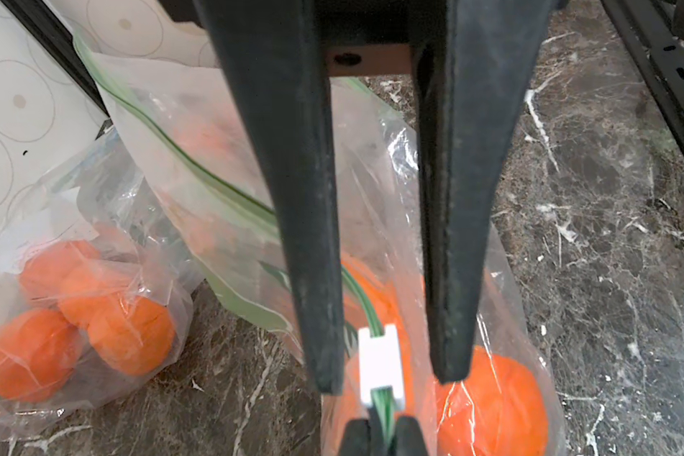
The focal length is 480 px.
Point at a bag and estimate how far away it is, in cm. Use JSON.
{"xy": [92, 272], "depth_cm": 43.9}
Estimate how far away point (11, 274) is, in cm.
45.6
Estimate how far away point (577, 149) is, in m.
0.446
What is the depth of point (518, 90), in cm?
8.3
